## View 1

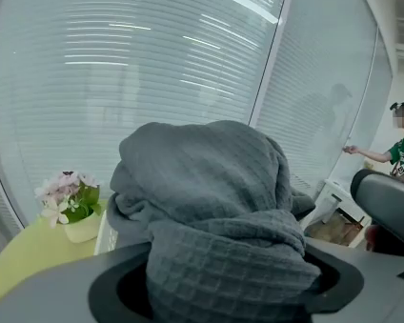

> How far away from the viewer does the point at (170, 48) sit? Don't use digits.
three hundred eighty-five millimetres
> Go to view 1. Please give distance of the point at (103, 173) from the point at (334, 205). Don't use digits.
two thousand three hundred ninety-two millimetres
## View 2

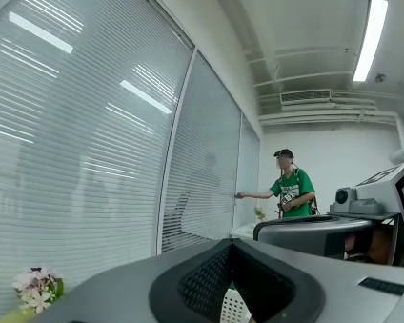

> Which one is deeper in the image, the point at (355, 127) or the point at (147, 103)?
the point at (355, 127)
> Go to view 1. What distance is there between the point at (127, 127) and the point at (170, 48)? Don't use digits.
two hundred eighty-two millimetres
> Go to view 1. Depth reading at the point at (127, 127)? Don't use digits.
four hundred sixty-three millimetres
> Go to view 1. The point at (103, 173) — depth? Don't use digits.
five hundred millimetres
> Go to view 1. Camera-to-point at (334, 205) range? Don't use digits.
one thousand four hundred one millimetres
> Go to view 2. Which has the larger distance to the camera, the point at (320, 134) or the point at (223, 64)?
the point at (320, 134)
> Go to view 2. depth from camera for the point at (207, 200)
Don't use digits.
one thousand one hundred seventy-five millimetres
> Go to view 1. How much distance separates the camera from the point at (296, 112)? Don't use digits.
five hundred ninety-eight millimetres
